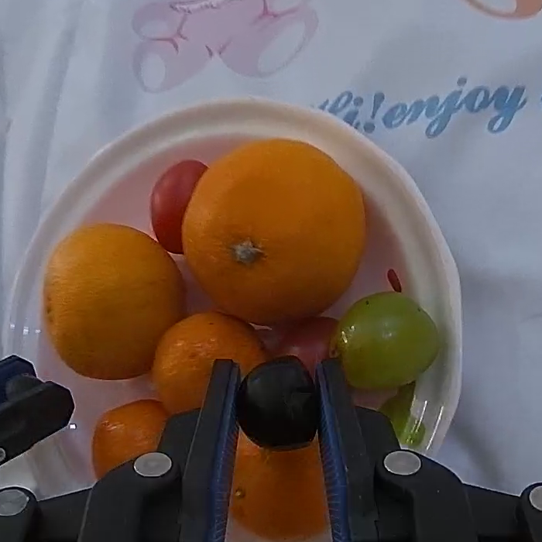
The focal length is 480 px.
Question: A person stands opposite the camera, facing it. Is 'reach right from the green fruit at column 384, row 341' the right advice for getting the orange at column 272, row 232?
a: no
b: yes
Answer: b

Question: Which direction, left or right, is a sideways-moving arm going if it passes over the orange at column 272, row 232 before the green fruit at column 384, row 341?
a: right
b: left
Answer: a

